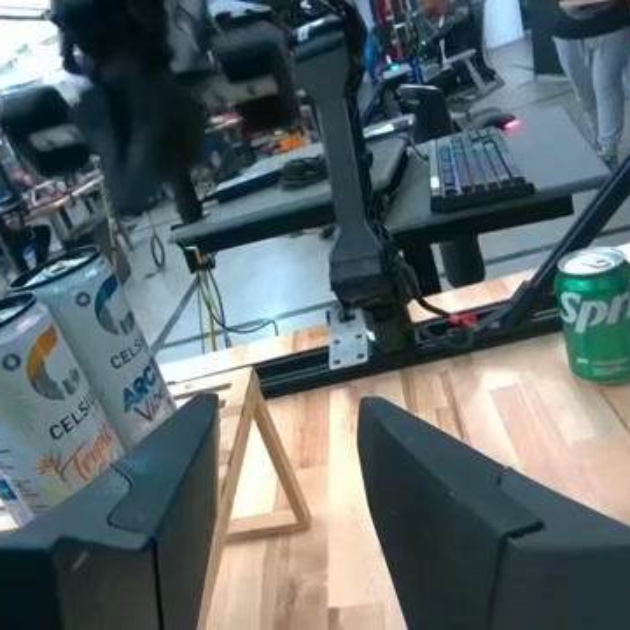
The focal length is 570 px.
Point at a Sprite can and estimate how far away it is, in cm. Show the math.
Location: (595, 280)
Edge pixels: (591, 249), (608, 383)
Size in pixels = √((608 - 591)² + (383 - 249)²) = 135 px
Real size ≈ 13.0 cm
Depth = focal length × real size / size in pixels = 570 × 13.0 / 135 = 54.9 cm
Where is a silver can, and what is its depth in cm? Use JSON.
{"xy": [6, 361], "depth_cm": 24.5}
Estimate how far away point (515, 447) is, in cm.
52.2
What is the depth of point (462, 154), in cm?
113.3
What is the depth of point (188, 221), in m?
1.234
